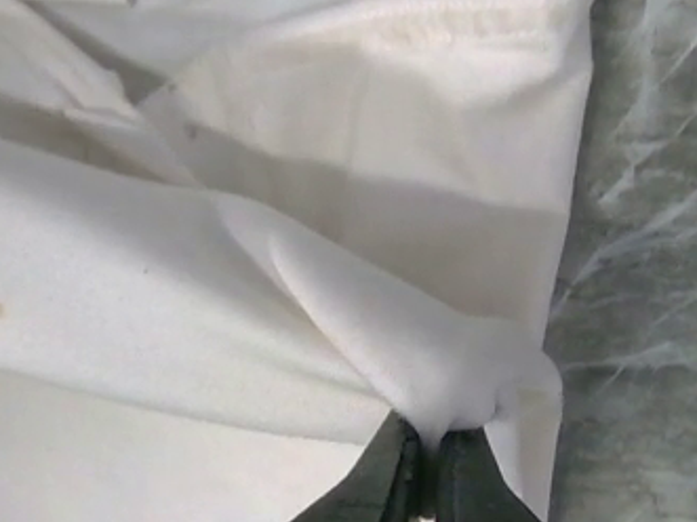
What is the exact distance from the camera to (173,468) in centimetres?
26.4

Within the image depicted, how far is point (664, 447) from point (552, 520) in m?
0.046

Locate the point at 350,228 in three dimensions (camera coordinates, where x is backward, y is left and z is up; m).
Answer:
(-0.224, -0.001, 0.008)

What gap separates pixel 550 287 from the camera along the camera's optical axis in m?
0.217

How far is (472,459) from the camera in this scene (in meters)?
0.111

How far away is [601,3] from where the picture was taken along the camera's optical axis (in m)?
0.193

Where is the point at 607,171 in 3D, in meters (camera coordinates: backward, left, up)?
(-0.207, -0.066, 0.023)

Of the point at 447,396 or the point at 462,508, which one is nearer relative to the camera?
the point at 462,508

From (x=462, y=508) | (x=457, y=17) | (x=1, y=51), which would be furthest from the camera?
(x=1, y=51)

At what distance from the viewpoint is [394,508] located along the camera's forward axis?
0.096 m

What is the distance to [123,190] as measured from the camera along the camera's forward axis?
0.171 metres

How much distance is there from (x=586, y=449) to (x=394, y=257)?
0.084m

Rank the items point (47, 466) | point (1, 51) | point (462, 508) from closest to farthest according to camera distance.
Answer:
point (462, 508), point (1, 51), point (47, 466)

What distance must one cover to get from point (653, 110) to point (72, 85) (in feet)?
0.506

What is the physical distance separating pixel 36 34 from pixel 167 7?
37 millimetres

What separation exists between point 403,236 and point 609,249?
0.055 meters

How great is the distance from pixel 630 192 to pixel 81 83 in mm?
150

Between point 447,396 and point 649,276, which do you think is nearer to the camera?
point 447,396

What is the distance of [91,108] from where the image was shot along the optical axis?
24.0cm

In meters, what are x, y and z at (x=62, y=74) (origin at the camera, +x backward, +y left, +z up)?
(-0.240, 0.076, 0.050)

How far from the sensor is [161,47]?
0.238 m

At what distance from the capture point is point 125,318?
0.160 m
